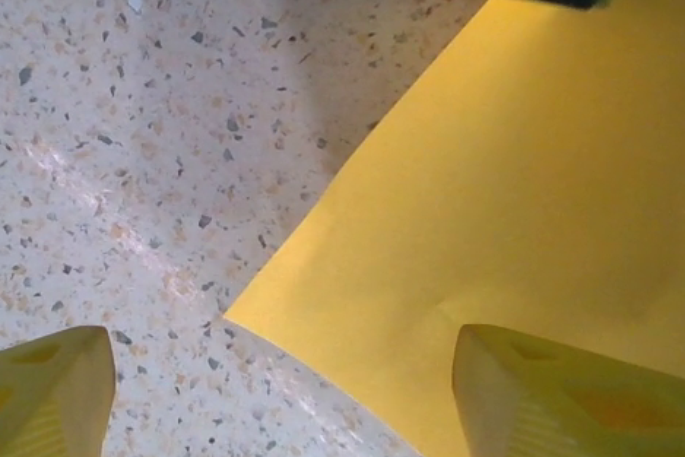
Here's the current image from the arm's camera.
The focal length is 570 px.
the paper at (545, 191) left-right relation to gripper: Right.
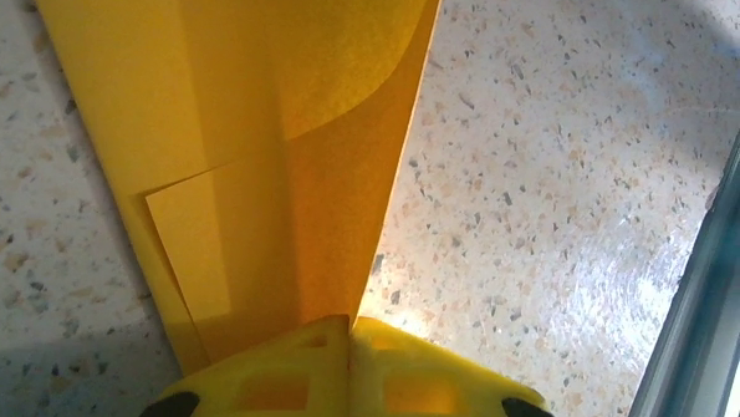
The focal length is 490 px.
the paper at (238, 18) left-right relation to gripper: Left.
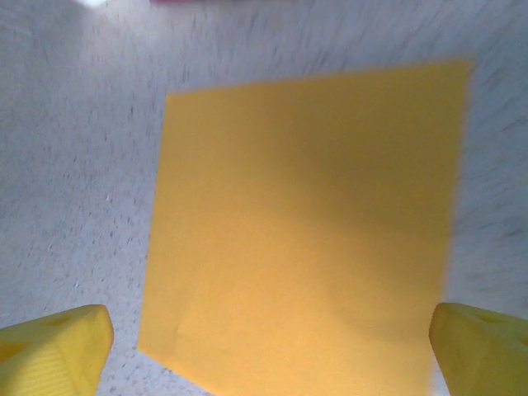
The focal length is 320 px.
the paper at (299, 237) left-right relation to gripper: Right.
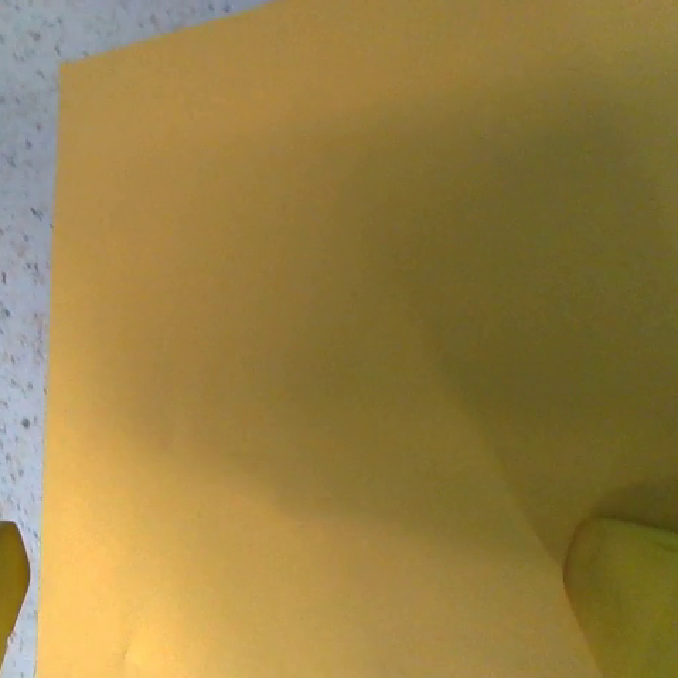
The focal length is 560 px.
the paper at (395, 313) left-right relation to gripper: Right.
